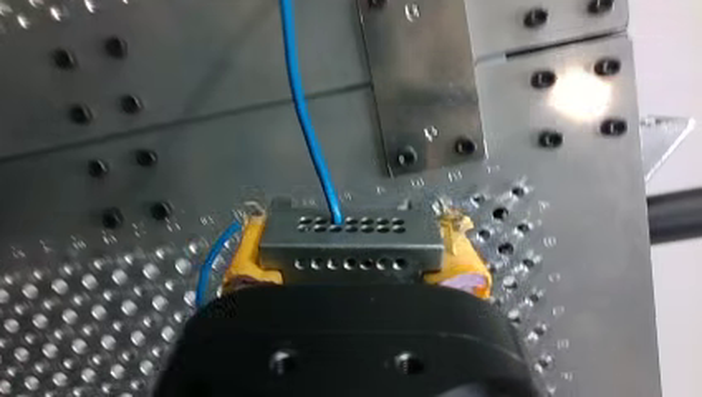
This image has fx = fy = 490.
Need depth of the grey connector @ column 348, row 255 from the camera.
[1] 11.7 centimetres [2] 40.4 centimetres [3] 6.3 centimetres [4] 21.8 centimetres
[1] 11.7 centimetres

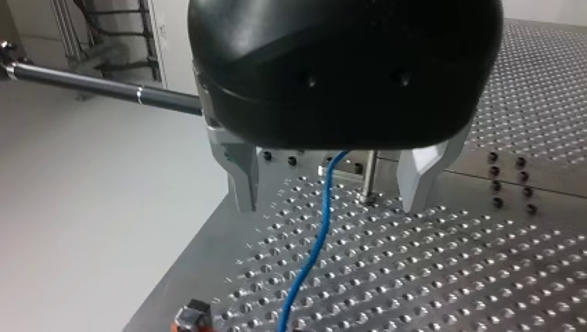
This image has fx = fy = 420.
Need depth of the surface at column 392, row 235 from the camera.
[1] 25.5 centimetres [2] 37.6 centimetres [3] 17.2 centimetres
[2] 37.6 centimetres

